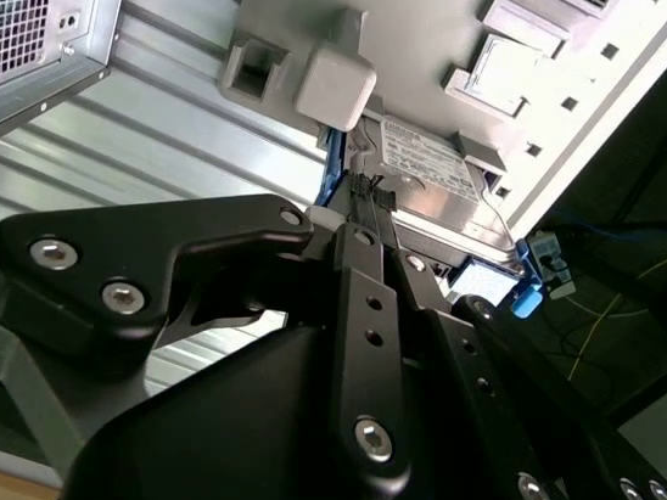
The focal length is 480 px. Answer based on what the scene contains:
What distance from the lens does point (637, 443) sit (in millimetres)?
1637

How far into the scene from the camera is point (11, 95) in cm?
24.9

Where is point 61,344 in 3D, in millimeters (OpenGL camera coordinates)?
(-38, -13, -68)

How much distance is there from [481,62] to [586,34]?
0.227ft

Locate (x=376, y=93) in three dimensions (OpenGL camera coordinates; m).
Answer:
(0.030, 0.109, -0.331)

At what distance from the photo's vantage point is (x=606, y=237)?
1.294 m

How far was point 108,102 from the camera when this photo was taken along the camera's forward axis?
353mm

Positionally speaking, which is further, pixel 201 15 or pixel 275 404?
pixel 201 15

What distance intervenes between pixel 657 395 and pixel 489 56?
172.5 centimetres

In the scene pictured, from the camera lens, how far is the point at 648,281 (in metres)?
1.383

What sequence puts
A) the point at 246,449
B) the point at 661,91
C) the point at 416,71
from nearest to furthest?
1. the point at 246,449
2. the point at 416,71
3. the point at 661,91

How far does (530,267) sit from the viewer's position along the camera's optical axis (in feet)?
0.787

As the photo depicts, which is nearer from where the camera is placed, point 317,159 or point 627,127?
point 317,159

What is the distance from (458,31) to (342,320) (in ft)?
0.920

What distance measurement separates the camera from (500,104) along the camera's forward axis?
323mm

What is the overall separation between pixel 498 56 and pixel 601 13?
60 mm

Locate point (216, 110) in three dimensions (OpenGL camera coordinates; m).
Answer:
(-0.086, 0.103, -0.352)

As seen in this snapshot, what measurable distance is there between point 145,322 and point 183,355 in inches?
18.24

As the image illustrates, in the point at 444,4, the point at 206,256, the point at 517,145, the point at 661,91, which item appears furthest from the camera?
the point at 661,91

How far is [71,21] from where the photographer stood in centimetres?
28.7

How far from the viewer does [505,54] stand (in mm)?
302

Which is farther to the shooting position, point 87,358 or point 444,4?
point 444,4

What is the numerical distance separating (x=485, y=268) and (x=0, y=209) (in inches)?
15.95
